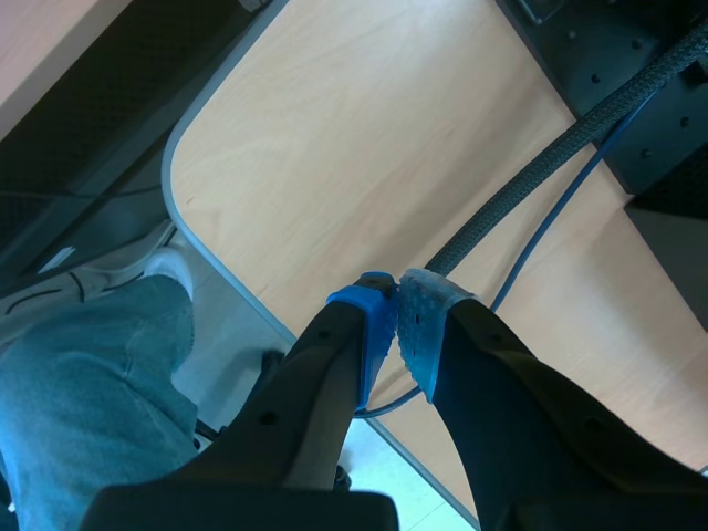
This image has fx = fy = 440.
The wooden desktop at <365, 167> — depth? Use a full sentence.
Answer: The wooden desktop at <365, 167> lies at roughly 0.277m from the camera.
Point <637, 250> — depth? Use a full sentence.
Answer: Point <637, 250> lies at roughly 0.301m from the camera.
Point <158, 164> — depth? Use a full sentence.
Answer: Point <158, 164> lies at roughly 0.536m from the camera.
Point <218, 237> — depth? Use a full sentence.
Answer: Point <218, 237> lies at roughly 0.282m from the camera.
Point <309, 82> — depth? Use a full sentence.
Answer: Point <309, 82> lies at roughly 0.263m from the camera.
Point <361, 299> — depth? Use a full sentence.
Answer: Point <361, 299> lies at roughly 0.108m from the camera.
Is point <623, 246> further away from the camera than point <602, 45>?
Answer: Yes
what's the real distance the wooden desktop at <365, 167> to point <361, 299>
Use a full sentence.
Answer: The real-world distance between the wooden desktop at <365, 167> and point <361, 299> is approximately 0.184m.
